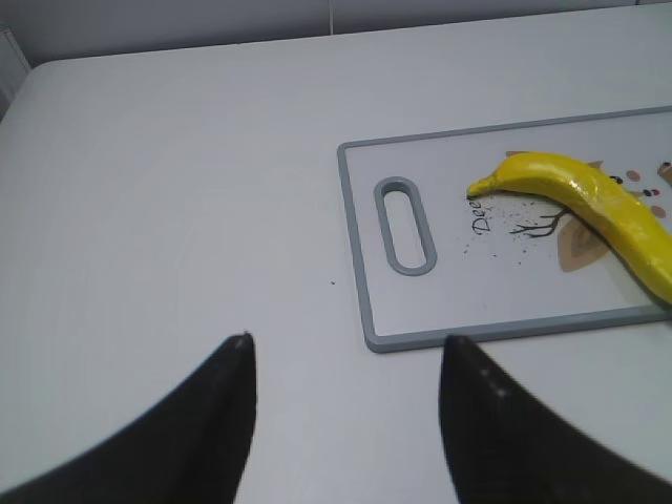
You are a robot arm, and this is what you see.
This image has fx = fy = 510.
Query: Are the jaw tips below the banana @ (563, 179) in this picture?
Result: yes
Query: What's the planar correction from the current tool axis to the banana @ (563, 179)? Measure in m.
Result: 0.179m to the right, then 0.031m down
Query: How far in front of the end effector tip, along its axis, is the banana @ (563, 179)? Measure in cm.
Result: 31.3cm
